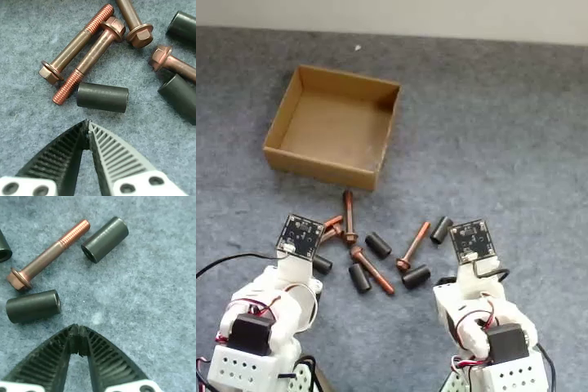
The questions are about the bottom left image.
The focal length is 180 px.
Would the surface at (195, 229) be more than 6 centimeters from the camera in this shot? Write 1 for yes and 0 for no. 1
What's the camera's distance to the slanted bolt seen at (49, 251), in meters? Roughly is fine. Around 0.14 meters.
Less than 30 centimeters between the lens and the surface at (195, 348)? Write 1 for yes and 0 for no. 1
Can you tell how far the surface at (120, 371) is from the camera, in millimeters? Maybe 86 millimeters.
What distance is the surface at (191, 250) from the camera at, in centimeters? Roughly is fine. Its depth is about 15 centimeters.
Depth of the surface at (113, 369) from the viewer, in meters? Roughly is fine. About 0.09 meters from the camera.
